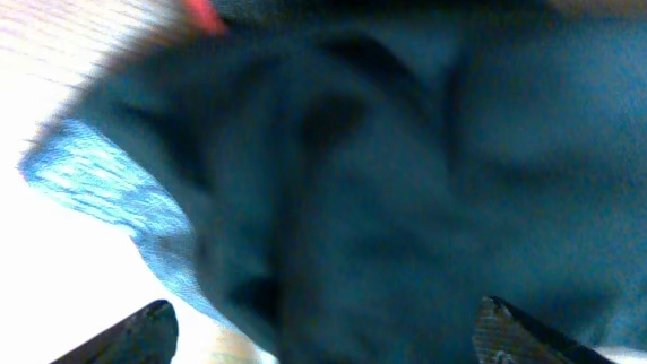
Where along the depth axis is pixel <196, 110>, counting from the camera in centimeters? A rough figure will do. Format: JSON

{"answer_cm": 12}

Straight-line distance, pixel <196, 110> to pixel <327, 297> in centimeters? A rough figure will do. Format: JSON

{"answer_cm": 8}

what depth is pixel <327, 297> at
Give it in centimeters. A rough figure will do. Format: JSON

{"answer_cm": 12}

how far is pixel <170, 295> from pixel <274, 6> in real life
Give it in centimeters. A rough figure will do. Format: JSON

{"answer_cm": 14}

